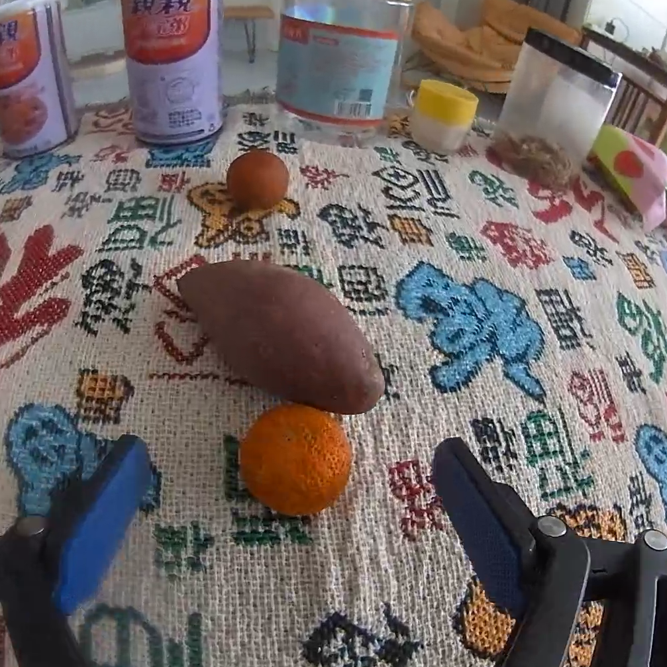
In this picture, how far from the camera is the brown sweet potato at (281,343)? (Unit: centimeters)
11.6
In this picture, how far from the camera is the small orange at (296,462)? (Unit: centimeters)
10.2
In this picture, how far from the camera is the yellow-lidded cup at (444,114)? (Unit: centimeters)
24.1
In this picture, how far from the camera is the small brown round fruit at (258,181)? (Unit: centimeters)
18.5
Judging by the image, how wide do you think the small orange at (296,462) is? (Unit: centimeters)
3.1
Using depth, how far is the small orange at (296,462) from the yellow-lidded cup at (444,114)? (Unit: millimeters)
254
